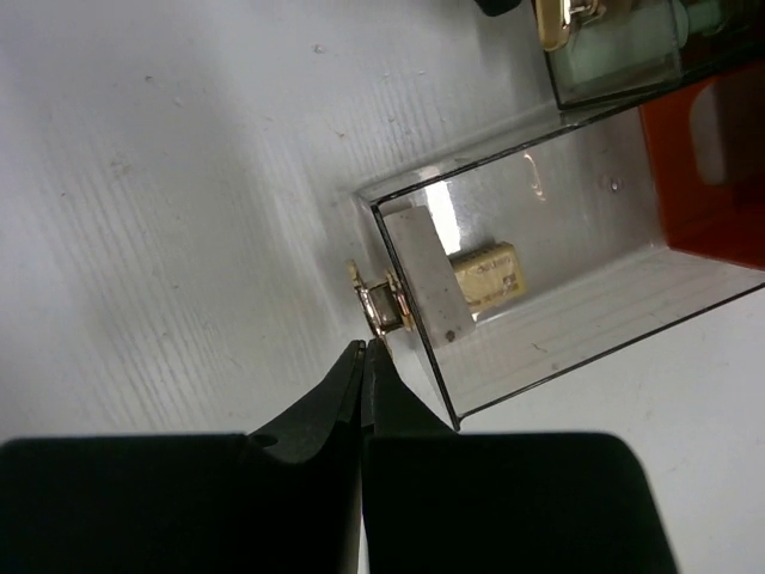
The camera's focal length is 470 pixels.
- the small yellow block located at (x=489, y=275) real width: 2.7 centimeters
